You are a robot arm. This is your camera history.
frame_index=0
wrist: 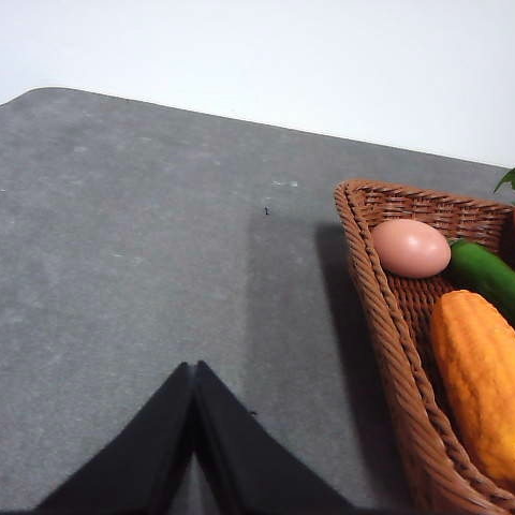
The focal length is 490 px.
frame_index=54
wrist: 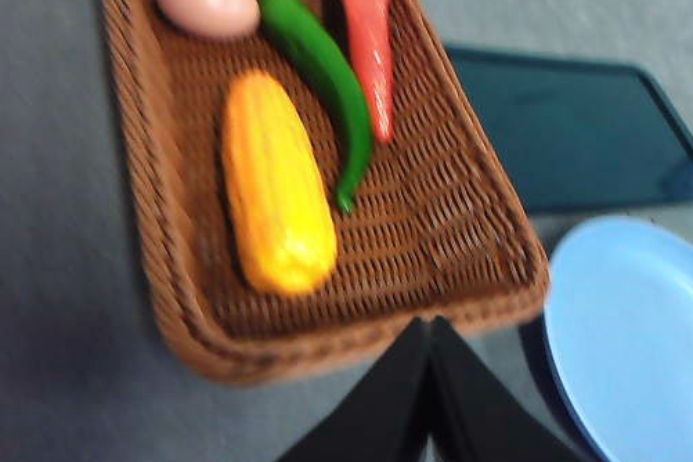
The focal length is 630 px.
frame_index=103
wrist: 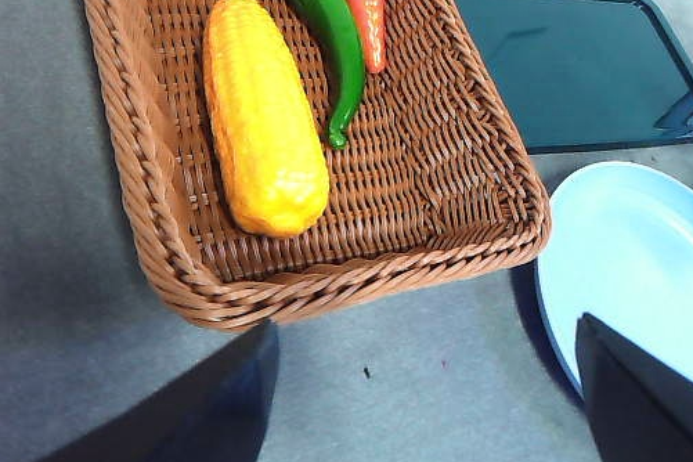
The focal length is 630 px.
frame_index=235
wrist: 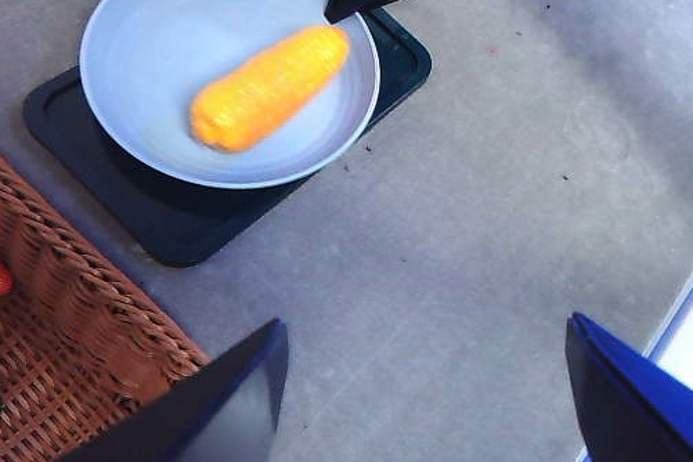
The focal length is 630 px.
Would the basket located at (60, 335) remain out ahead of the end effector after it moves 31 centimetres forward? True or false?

False.

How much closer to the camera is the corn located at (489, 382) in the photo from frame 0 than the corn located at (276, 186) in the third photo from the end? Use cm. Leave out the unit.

6.5

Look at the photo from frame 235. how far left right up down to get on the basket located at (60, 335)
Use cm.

left by 21.3 and down by 13.8

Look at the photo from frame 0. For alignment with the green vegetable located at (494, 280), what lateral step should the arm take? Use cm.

right by 22.3

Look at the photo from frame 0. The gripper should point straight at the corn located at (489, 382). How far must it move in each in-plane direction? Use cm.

right by 14.6 and down by 7.2

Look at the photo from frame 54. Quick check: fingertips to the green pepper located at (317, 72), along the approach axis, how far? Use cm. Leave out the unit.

30.6

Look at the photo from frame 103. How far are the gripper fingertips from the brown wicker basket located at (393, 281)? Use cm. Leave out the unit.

14.6

